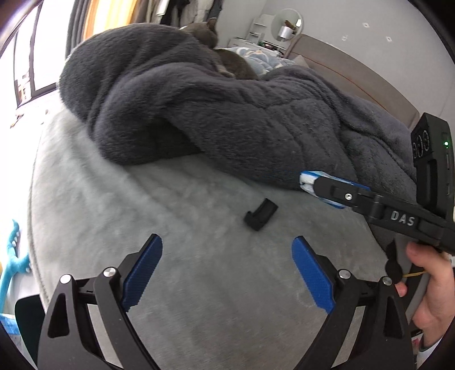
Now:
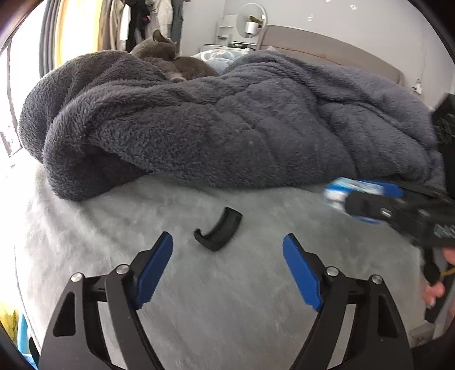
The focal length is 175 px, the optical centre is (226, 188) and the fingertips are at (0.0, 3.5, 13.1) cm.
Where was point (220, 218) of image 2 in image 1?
[259, 206]
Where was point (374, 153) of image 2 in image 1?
[377, 182]
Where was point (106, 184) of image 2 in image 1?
[156, 155]
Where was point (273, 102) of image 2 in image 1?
[310, 121]
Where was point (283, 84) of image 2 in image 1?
[319, 107]
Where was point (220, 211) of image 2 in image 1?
[260, 200]
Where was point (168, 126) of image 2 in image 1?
[240, 122]
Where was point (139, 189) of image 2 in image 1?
[185, 166]
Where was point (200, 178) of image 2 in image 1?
[249, 170]
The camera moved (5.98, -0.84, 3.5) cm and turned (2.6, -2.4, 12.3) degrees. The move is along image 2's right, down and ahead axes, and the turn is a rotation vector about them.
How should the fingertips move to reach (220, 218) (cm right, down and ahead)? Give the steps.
In image 1: (259, 206)
Lens distortion: small
With the camera's turn undone = (259, 206) rotated by (-2.6, 2.4, -12.3) degrees = (271, 206)
Shift in x = 271 - 220 = 51 px
Pixels from centre = 271 - 226 = 45 px
Depth = (focal length × move right - pixels from centre × move ahead) / shift = (175 × 5.98 - 45 × 3.5) / 51 = (1046.5 - 157.5) / 51 = 889 / 51 = 17.4 cm
Right of the camera = (x - centre x) × depth / focal length = (220 - 226) × 17.4 / 175 = -0.6 cm
Down from the camera = (y - centre y) × depth / focal length = (218 - 188) × 17.4 / 175 = 3.0 cm
Offset = (right, down, depth) - fingertips = (-0.6, 3.0, 17.4) - (0.0, 3.5, 13.1) = (-0.6, -0.5, 4.3) cm
Between the fingers? no
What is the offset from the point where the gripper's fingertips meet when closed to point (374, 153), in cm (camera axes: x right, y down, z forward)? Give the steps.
In image 1: (377, 182)
Lens distortion: too large to triangulate
Depth ≈ 19.4 cm
Right of the camera ≈ 22.8 cm
Down from the camera ≈ -5.4 cm
Offset = (right, down, depth) - fingertips = (22.8, -5.4, 19.4) - (0.0, 3.5, 13.1) = (22.8, -8.9, 6.3) cm
Between the fingers? no
